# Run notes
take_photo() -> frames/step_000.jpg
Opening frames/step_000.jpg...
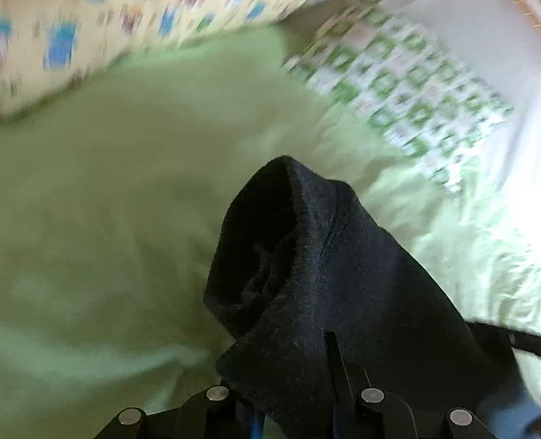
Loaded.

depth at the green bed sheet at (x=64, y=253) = 133 millimetres
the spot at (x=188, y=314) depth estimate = 154 millimetres
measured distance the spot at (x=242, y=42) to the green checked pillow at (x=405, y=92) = 252 millimetres
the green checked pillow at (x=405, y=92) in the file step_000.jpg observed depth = 384 millimetres
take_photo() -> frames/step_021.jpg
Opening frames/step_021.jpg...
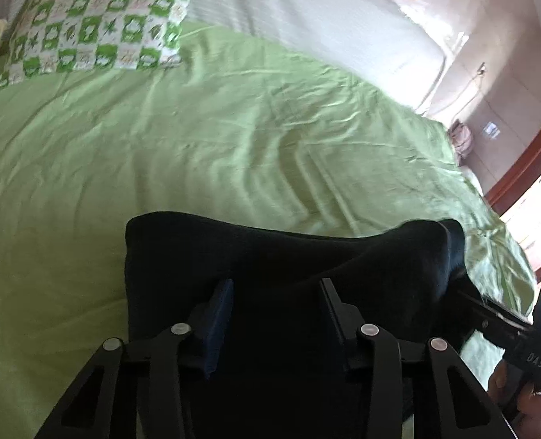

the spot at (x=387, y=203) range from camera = 285 millimetres
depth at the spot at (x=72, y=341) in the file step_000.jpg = 111 millimetres
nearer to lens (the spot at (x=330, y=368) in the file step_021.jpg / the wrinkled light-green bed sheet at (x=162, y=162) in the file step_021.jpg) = the spot at (x=330, y=368) in the file step_021.jpg
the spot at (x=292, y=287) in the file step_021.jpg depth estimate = 121 millimetres
